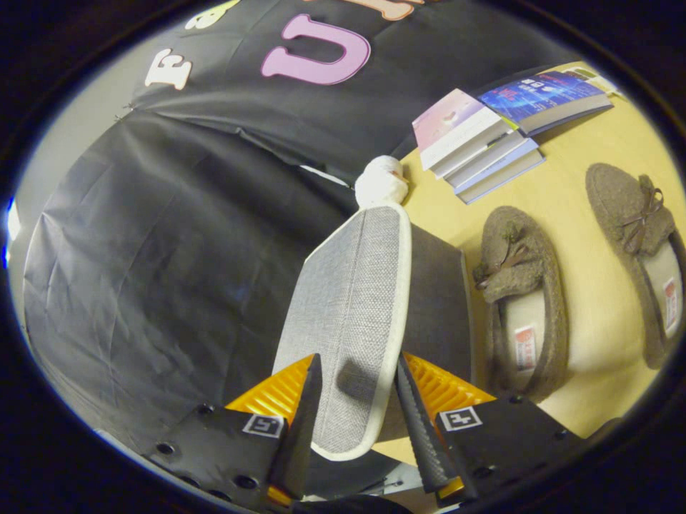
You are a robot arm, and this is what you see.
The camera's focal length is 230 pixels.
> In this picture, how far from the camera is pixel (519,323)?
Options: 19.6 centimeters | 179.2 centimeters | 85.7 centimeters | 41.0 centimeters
19.6 centimeters
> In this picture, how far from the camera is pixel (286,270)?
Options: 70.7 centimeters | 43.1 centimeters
70.7 centimeters
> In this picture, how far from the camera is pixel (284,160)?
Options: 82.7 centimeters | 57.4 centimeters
82.7 centimeters
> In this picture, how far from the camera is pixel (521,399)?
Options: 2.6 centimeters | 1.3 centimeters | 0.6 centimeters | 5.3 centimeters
5.3 centimeters
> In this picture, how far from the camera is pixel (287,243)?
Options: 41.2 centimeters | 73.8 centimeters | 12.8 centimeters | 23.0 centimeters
73.8 centimeters
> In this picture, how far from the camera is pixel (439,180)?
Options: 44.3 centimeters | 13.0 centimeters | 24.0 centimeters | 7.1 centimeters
44.3 centimeters
